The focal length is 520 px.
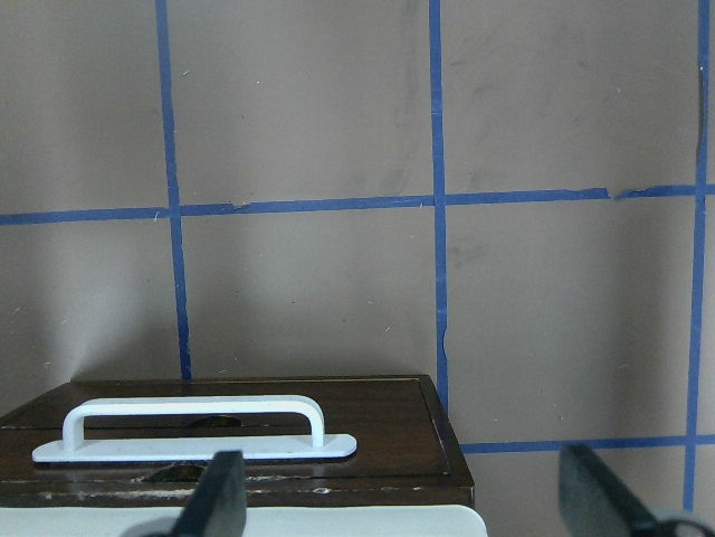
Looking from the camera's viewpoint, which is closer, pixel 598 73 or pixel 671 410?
pixel 598 73

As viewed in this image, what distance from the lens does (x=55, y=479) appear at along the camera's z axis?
0.997 ft

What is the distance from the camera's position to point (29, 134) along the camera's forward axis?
472mm

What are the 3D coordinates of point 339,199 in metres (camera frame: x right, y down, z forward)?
(-0.023, -0.060, 0.476)

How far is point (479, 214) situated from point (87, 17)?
1.299 ft

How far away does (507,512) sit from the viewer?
0.504 metres

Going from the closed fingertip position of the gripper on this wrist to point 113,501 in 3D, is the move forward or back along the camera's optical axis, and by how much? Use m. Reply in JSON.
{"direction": "forward", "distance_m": 0.128}

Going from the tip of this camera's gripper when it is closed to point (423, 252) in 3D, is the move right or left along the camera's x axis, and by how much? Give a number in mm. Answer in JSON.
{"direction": "right", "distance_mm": 45}

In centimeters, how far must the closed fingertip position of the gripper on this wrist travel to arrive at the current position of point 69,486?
23.6

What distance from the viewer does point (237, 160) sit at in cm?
47.3

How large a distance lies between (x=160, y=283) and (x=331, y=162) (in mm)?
197

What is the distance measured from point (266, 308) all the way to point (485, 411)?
231 millimetres

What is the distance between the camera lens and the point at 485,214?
18.73 inches

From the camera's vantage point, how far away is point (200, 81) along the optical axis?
466 millimetres

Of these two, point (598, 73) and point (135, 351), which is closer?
point (598, 73)

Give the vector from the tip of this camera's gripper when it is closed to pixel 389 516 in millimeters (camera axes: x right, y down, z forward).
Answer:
(3, 78, 125)

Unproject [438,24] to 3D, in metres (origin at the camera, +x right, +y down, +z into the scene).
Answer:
(0.066, -0.214, 0.459)

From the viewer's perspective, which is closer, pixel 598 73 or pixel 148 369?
pixel 598 73

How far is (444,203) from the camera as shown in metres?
0.475

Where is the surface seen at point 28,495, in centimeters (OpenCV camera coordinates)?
(-18.8, 12.9, 28.7)

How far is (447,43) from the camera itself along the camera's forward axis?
460mm

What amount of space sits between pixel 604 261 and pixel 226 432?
1.187 feet

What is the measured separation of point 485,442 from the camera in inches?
19.60

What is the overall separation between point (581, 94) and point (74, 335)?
0.521 meters

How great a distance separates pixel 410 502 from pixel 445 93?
340 millimetres
